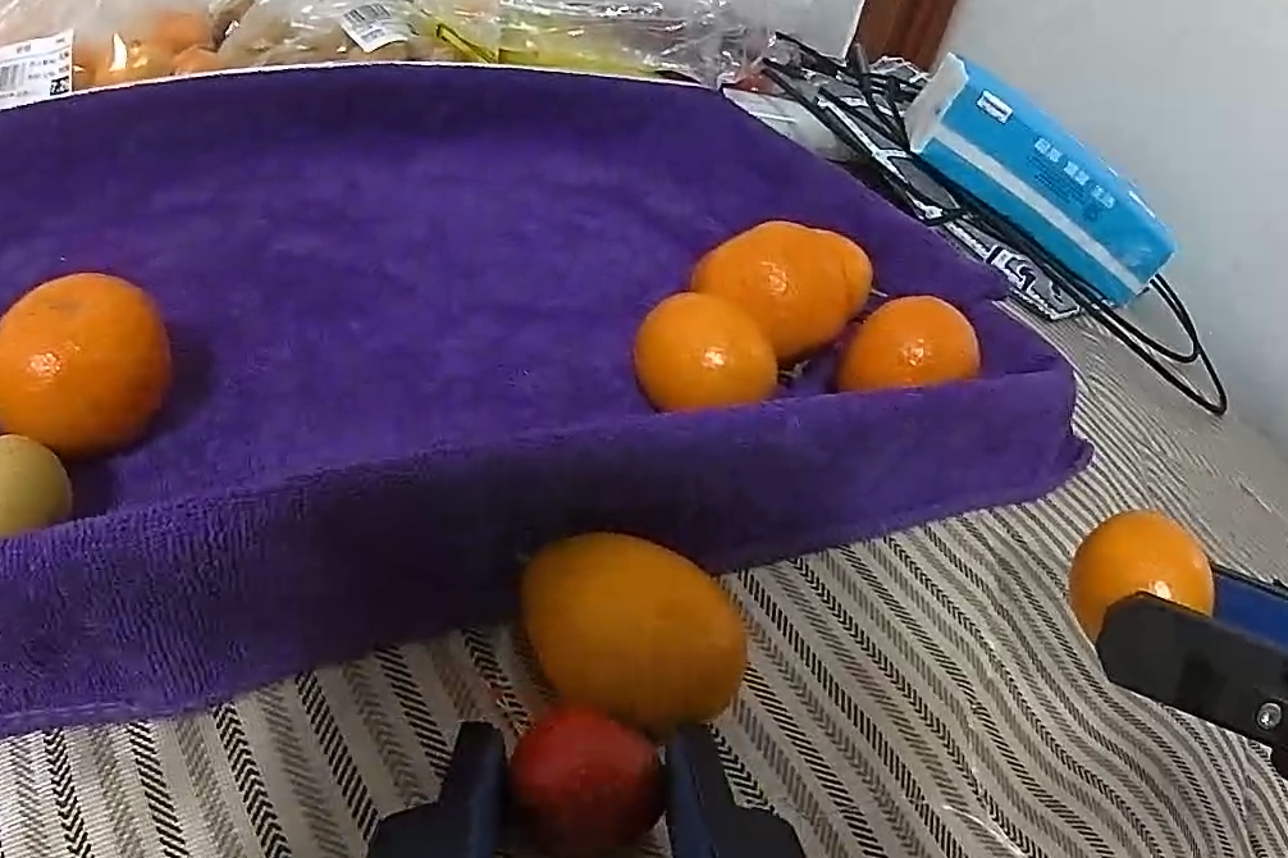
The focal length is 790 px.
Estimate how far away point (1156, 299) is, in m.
0.433
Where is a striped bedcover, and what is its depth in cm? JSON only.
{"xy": [917, 748], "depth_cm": 15.0}
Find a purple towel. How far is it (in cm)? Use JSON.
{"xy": [366, 273], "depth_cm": 20.5}
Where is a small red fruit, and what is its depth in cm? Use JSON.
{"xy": [587, 783], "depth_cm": 10.9}
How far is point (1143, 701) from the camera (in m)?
0.174
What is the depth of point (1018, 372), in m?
0.208
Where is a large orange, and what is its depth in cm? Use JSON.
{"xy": [631, 633], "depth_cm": 12.2}
